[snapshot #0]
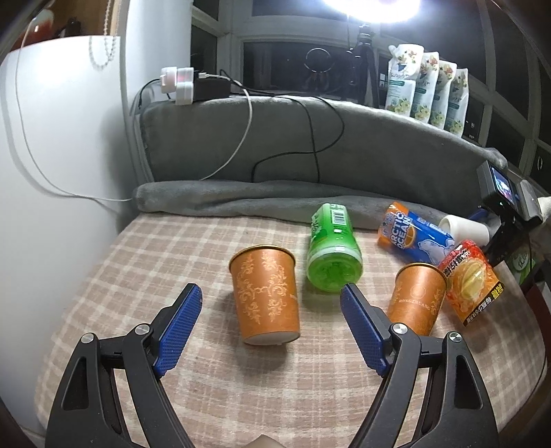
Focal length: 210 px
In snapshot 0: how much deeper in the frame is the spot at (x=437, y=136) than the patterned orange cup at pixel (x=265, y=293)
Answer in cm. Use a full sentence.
The distance from the camera to the spot at (x=437, y=136) exceeds that to the patterned orange cup at pixel (x=265, y=293) by 9.4 cm.
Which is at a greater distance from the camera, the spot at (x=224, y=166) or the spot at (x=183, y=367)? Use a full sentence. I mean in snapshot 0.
As for the spot at (x=224, y=166) and the spot at (x=183, y=367), the farther away is the spot at (x=224, y=166).
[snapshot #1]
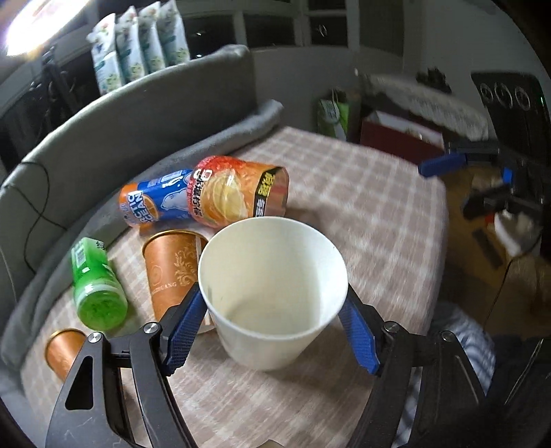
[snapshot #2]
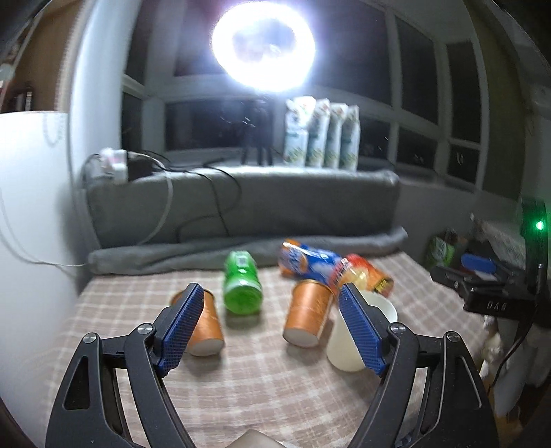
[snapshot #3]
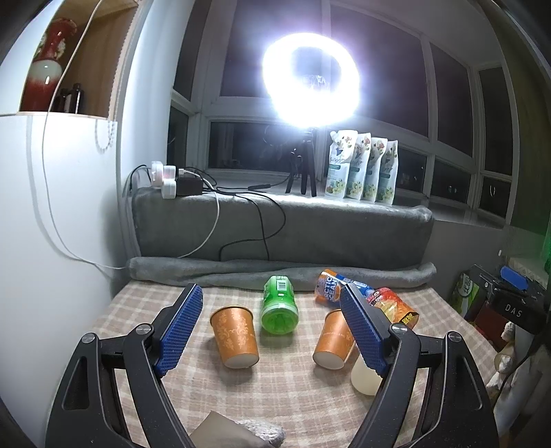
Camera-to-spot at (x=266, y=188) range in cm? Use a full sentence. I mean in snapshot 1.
The image puts the spot at (x=266, y=188) at a depth of 19.1 cm.
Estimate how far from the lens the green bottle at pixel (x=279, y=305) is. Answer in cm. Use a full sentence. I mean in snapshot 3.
The range from the camera to the green bottle at pixel (x=279, y=305) is 33.4 cm.
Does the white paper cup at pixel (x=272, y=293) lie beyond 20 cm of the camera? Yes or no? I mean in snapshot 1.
No.
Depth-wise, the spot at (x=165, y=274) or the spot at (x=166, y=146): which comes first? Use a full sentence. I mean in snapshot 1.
Depth-wise, of the spot at (x=165, y=274) and the spot at (x=166, y=146), the nearer is the spot at (x=165, y=274).
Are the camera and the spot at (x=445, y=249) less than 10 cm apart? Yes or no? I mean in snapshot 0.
No.
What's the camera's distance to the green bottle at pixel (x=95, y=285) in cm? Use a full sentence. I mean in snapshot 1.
The distance from the camera to the green bottle at pixel (x=95, y=285) is 15.2 cm.
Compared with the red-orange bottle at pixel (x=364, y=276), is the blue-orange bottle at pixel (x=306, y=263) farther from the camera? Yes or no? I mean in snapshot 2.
Yes.
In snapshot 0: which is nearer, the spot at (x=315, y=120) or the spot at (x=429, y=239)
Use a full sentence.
The nearer to the camera, of the spot at (x=315, y=120) and the spot at (x=429, y=239), is the spot at (x=429, y=239).
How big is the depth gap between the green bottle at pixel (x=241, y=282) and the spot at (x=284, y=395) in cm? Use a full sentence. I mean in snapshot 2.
Relative to the spot at (x=284, y=395), the green bottle at pixel (x=241, y=282) is further back by 11.4 cm.
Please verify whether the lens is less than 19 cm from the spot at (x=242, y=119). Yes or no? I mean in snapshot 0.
No.
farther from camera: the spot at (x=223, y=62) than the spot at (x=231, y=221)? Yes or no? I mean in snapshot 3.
Yes.
